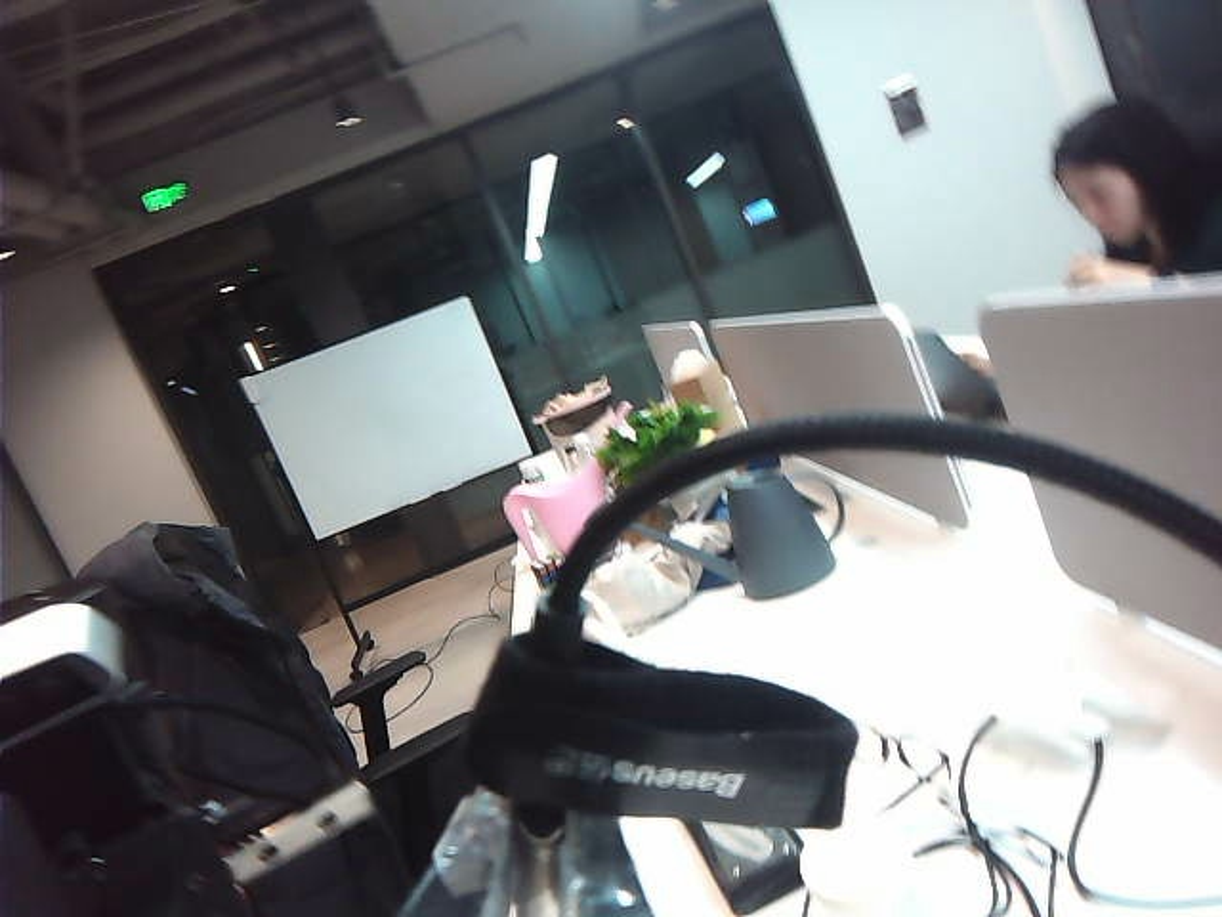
Operator: Which would the camera see as farther away: the phone or the whiteboard?
A. the whiteboard B. the phone
Robot: A
